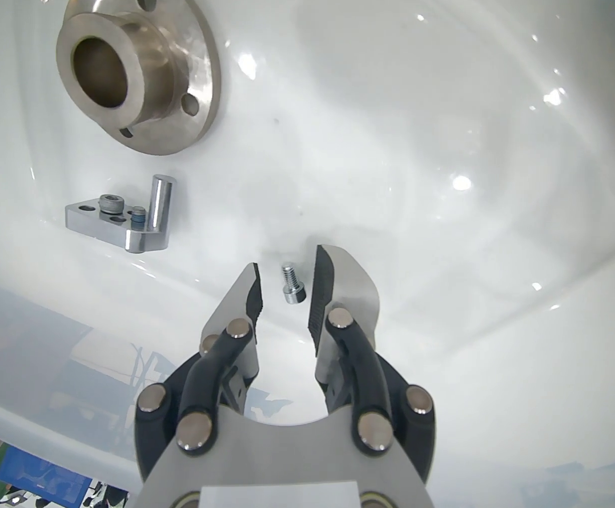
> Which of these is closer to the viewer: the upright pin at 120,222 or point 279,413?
The upright pin at 120,222 is nearer.
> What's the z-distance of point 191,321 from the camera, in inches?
Roughly 7.2 inches from the viewpoint.
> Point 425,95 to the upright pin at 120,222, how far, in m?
roughly 0.135 metres
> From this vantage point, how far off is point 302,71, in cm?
Its depth is about 7.8 centimetres.
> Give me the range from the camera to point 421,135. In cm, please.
It's 8.7 centimetres away.
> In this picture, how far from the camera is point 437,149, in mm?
89 millimetres or so.
